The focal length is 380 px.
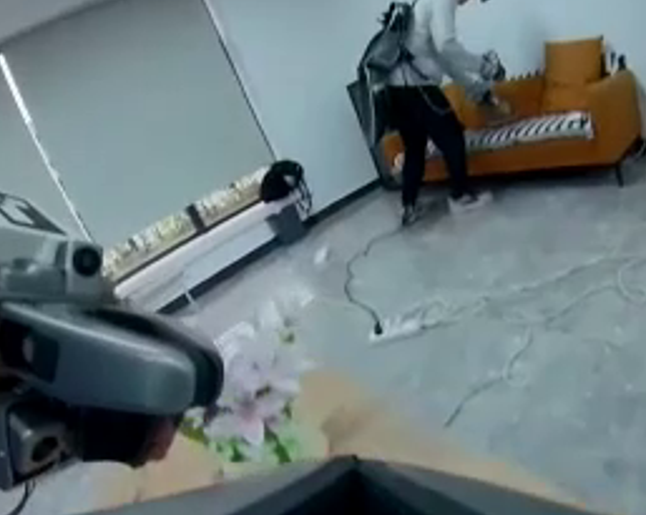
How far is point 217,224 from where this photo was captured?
3.267 metres

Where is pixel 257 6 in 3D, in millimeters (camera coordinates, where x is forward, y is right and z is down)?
(3093, -618, -2251)

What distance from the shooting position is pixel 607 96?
1.565 m

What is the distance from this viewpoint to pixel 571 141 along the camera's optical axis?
169.2cm

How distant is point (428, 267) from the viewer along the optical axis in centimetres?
180.3

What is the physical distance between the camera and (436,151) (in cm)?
249.6

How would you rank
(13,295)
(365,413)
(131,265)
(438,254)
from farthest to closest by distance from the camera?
(131,265), (438,254), (365,413), (13,295)

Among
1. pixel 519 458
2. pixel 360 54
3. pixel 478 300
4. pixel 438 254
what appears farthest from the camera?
pixel 360 54

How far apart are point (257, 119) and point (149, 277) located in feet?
5.426

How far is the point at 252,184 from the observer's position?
11.216ft

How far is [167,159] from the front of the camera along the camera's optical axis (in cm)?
303.0

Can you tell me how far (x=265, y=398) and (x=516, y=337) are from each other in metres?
1.016

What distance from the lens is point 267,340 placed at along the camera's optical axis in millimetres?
391

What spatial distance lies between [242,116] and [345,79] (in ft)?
3.539

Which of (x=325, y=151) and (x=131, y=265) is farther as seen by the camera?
(x=325, y=151)

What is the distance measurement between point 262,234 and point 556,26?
277.9cm

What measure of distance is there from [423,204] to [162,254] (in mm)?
2132

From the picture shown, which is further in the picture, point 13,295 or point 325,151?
point 325,151

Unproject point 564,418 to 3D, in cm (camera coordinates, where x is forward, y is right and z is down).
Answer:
(76.8, 58.4, 39.2)

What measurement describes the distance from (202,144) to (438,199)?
2.010 m

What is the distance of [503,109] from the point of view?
7.287ft

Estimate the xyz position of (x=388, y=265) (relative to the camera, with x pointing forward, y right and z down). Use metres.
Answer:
(2.044, 0.354, 0.040)
